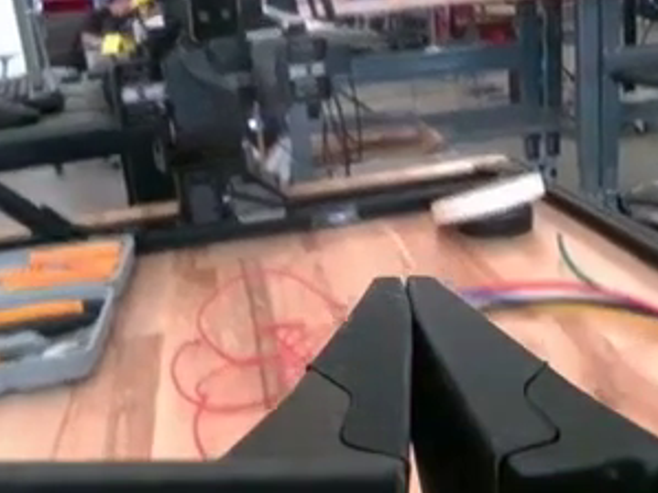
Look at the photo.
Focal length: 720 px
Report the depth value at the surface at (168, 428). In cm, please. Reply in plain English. The z-distance from the camera to the surface at (168, 428) is 45.8 centimetres.
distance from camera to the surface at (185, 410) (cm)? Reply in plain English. The estimated depth of the surface at (185, 410) from the camera is 47.4 centimetres.
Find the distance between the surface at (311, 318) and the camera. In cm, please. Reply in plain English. Relative to the camera, the surface at (311, 318) sits at a depth of 58.2 centimetres.
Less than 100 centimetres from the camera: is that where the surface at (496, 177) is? yes
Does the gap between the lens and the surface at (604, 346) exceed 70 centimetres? no
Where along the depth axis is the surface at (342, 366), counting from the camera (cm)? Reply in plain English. Measured from the camera, the surface at (342, 366) is 7.5 centimetres away.
